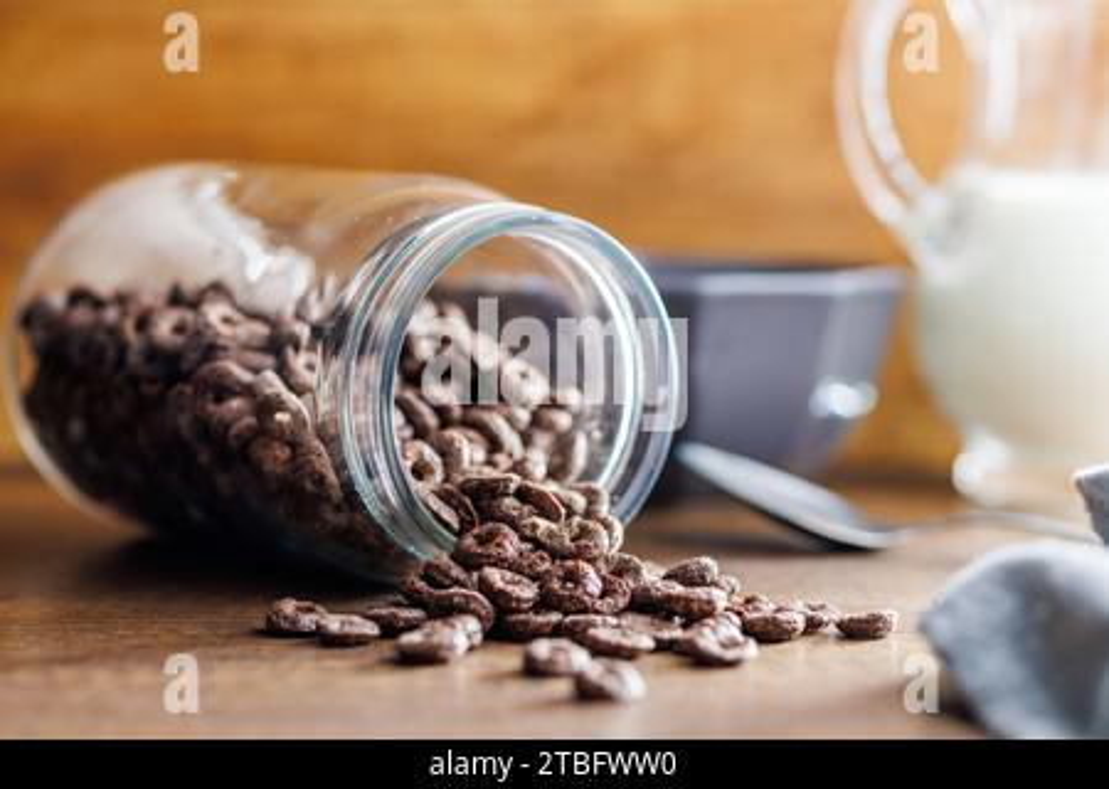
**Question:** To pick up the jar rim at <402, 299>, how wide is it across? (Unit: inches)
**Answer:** 3.1 in

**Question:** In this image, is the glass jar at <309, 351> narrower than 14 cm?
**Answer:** Yes

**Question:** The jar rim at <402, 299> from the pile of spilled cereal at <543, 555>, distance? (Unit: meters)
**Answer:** 0.066 m

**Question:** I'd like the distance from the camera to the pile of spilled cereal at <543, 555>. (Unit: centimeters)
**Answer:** 63.9 cm

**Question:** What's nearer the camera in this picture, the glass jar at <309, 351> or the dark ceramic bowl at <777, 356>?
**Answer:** The glass jar

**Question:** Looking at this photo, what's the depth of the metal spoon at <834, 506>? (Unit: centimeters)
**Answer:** 76.3 cm

